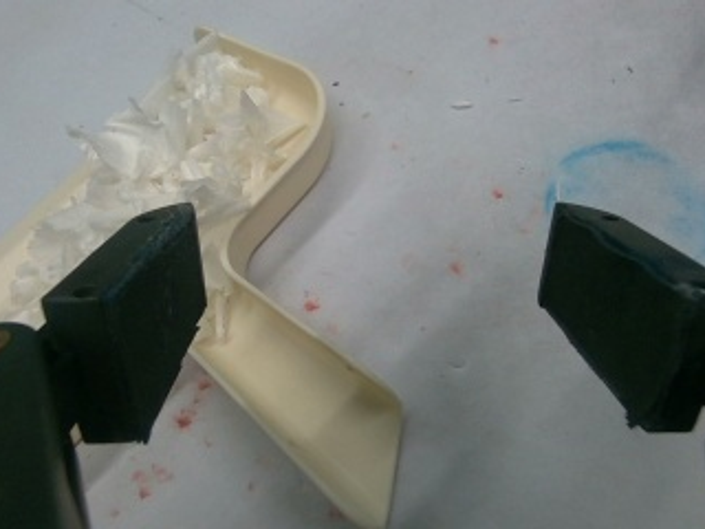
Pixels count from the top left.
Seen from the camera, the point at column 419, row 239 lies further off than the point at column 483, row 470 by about 34 millimetres.
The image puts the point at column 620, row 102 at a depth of 158 millimetres.
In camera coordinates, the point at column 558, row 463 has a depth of 114 millimetres.
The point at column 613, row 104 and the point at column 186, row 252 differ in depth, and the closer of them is the point at column 186, row 252.
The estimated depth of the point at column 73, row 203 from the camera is 151 millimetres.
